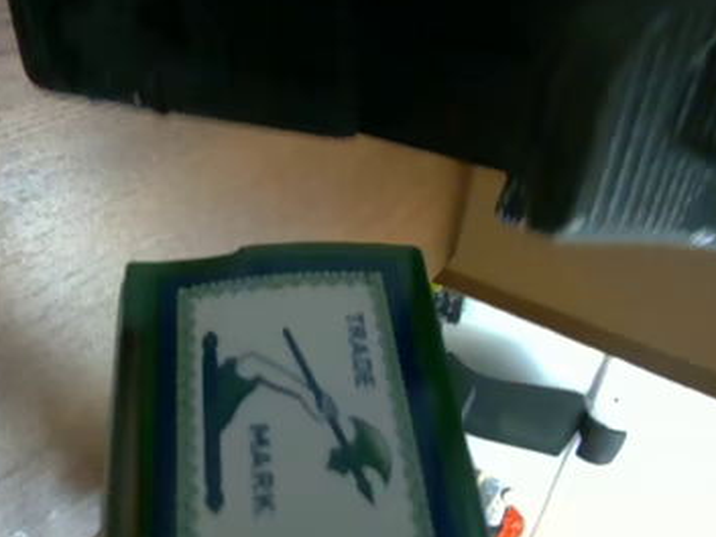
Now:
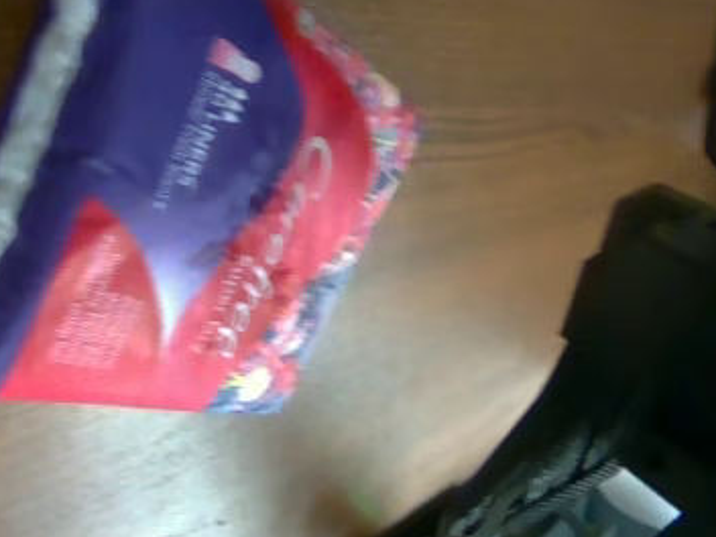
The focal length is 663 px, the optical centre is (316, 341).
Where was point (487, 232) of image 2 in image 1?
[190, 129]
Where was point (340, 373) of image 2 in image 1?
[29, 336]
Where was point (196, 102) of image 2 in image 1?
out of view
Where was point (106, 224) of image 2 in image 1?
out of view
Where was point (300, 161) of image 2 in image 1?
out of view
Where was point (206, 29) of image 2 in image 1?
out of view
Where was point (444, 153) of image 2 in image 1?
hidden
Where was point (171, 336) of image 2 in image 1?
out of view
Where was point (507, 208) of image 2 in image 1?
hidden
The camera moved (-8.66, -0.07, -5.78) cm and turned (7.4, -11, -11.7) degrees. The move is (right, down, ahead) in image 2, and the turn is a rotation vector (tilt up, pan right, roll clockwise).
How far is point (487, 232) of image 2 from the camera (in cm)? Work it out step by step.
In image 1: (190, 129)
Lens distortion: small
With the camera's turn undone = (190, 129) rotated by (-7.4, 11, 11.7) degrees = (355, 214)
Parallax in x = 355 - 487 = -132 px
Pixels from centre = 355 - 316 = 39 px
Depth = (focal length × move right - pixels from centre × move ahead) / parallax = (663 × (-8.66) - 39 × (-5.78)) / (-132) = (-5741.58 - (-225.42)) / (-132) = -5516.16 / (-132) = 41.8 cm
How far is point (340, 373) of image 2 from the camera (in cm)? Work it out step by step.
In image 1: (29, 336)
Lens distortion: small
With the camera's turn undone = (29, 336) rotated by (-7.4, 11, 11.7) degrees = (167, 377)
Parallax in x = 167 - 340 = -173 px
Pixels from centre = 167 - 316 = -149 px
Depth = (focal length × move right - pixels from centre × move ahead) / parallax = (663 × (-8.66) - (-149) × (-5.78)) / (-173) = (-5741.58 - 861.22) / (-173) = -6602.8 / (-173) = 38.2 cm
